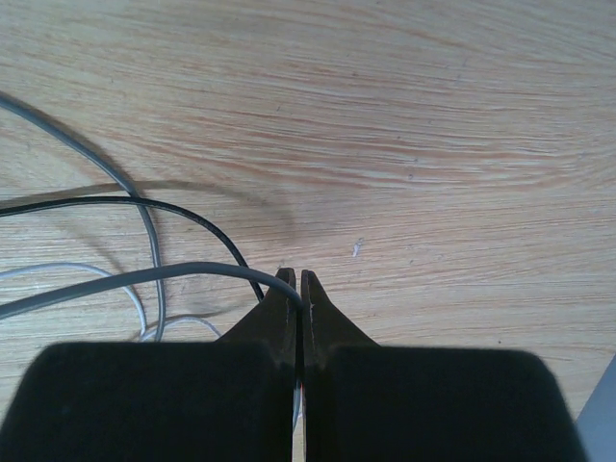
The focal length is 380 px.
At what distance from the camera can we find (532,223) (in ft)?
0.658

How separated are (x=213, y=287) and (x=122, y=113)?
77mm

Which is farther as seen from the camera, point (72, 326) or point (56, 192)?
point (72, 326)

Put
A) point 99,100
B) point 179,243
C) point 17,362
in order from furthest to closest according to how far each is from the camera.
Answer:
point 179,243 > point 99,100 > point 17,362

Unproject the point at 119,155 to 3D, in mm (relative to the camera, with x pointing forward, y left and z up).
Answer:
(129, 65, 27)

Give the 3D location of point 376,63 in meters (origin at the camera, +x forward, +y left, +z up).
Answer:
(0.140, -0.025, 0.063)

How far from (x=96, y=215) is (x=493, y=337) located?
0.229m

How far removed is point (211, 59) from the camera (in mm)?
124

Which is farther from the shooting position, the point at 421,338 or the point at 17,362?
the point at 421,338

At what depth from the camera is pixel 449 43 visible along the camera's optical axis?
0.144m

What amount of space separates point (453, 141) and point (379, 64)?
49 millimetres

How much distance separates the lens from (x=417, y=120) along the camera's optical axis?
0.508 ft

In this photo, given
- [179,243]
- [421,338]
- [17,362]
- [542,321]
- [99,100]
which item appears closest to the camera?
[17,362]

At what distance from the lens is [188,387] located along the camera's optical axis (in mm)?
33

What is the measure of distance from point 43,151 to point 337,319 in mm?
109

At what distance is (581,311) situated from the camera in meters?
0.252

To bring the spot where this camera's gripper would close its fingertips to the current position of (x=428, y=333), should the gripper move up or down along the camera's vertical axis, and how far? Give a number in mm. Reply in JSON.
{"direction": "down", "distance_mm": 40}

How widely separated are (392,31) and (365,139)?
3.9 cm

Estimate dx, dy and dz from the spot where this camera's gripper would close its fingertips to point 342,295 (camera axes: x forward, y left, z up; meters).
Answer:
(0.037, -0.021, -0.013)

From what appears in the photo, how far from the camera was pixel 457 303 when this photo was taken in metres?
0.212

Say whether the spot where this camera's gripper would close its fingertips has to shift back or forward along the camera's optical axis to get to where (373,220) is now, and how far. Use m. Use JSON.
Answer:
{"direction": "forward", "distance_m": 0.022}

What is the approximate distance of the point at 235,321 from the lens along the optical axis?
175mm

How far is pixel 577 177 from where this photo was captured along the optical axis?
19.5cm

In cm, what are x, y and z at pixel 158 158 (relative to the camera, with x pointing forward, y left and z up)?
(13.3, 5.4, 2.6)

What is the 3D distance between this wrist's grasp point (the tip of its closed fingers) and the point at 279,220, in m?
0.026

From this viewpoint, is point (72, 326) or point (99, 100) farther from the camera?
point (72, 326)

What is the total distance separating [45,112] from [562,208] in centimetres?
23.6
